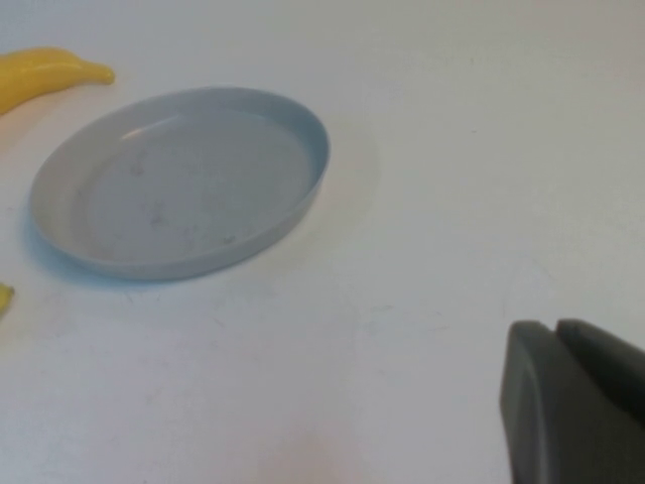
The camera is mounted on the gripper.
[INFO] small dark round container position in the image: not in the image
